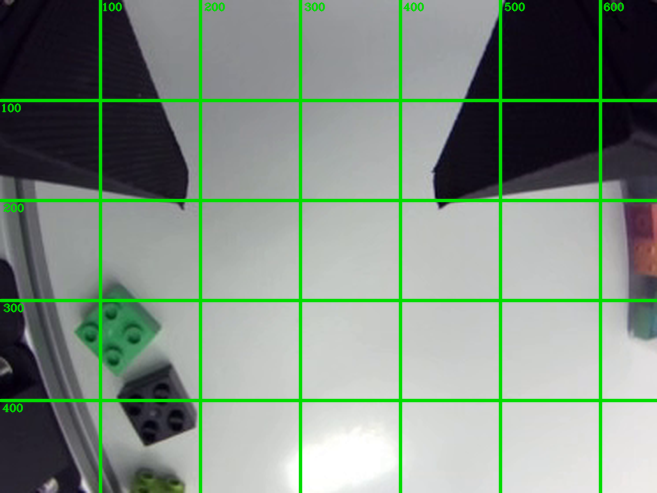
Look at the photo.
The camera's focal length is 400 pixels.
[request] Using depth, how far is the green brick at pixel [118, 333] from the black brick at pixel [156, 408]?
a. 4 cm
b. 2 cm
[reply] a.
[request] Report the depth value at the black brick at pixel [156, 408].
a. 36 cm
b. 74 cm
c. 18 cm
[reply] c.
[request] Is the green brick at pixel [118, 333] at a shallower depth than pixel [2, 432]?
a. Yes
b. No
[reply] b.
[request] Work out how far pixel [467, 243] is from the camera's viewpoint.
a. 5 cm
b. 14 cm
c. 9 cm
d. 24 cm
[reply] d.
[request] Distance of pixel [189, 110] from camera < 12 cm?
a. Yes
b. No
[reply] b.
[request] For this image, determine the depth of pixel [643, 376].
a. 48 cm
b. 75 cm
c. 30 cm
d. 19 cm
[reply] c.
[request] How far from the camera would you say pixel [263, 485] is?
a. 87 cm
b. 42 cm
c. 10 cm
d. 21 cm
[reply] d.
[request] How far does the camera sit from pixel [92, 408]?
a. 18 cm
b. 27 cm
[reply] a.
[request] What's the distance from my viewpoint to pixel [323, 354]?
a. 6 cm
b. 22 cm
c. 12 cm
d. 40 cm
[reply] b.
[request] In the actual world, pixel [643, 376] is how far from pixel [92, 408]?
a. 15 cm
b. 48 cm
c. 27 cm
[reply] b.
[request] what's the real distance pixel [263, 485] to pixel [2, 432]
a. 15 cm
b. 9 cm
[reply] a.
